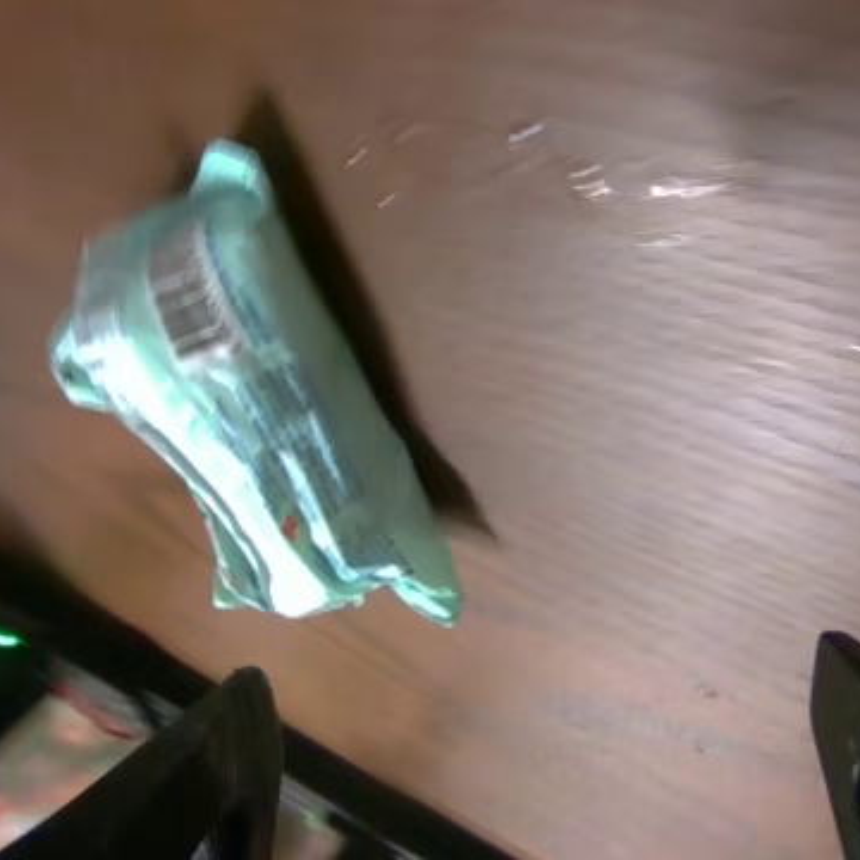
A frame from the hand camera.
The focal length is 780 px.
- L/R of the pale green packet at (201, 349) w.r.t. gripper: left
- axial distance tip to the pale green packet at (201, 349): 7.9cm
